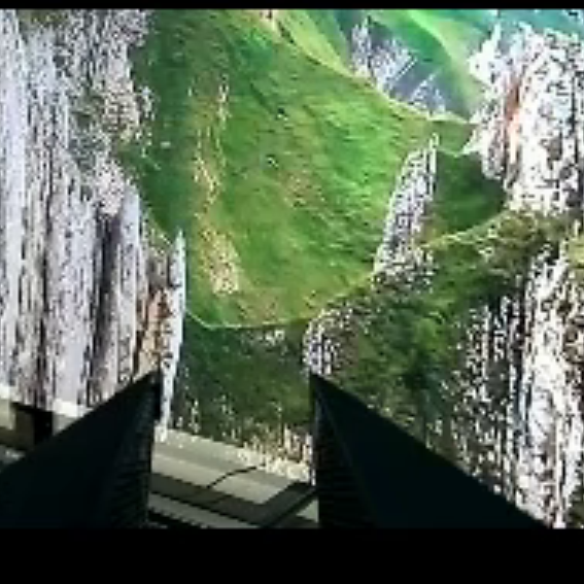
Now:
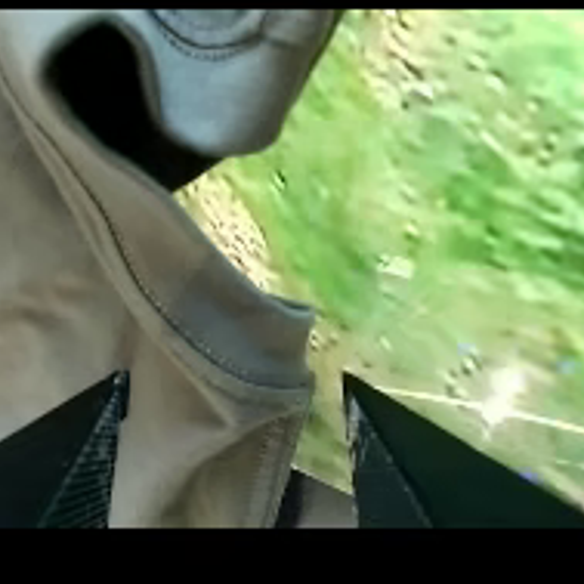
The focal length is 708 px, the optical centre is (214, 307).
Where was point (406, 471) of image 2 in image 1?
on the gripper
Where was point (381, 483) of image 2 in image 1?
on the gripper
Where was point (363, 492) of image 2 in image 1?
on the gripper
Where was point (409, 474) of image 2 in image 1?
on the gripper
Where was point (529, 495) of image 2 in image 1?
on the gripper
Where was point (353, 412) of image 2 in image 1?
on the gripper
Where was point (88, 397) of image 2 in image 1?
on the gripper
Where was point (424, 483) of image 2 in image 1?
on the gripper
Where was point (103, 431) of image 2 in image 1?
on the gripper
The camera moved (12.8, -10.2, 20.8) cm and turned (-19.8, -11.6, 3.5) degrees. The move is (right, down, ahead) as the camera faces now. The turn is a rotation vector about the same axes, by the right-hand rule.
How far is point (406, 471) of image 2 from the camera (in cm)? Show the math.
Same point in image 1: it moves with the camera, so can't triangulate
Depth ~ 12.4 cm
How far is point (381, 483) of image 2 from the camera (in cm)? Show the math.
Same point in image 1: it moves with the camera, so can't triangulate
Depth ~ 13.7 cm
